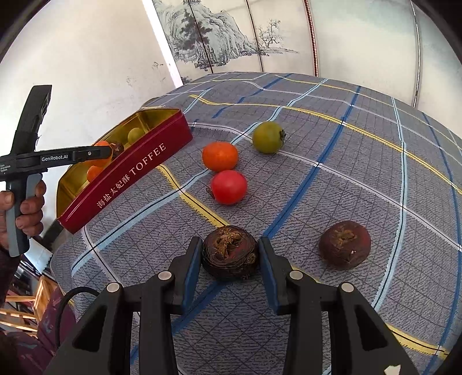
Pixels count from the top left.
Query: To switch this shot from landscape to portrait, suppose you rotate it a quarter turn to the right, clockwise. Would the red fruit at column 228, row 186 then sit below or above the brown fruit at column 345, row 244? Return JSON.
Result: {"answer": "above"}
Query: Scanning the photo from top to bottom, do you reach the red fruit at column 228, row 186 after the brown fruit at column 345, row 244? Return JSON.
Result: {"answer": "no"}
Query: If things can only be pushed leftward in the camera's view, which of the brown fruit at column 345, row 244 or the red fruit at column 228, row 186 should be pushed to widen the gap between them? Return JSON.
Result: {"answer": "the red fruit"}
